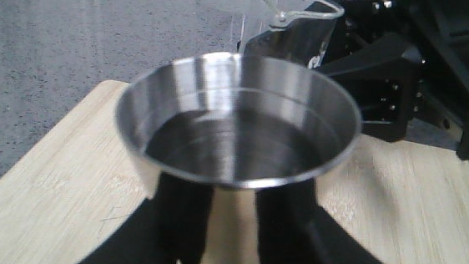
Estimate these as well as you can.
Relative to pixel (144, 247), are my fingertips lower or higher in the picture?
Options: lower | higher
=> higher
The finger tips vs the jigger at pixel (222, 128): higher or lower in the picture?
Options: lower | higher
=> lower
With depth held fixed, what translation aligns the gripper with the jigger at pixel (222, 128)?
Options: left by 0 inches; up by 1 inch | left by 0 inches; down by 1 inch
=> left by 0 inches; up by 1 inch
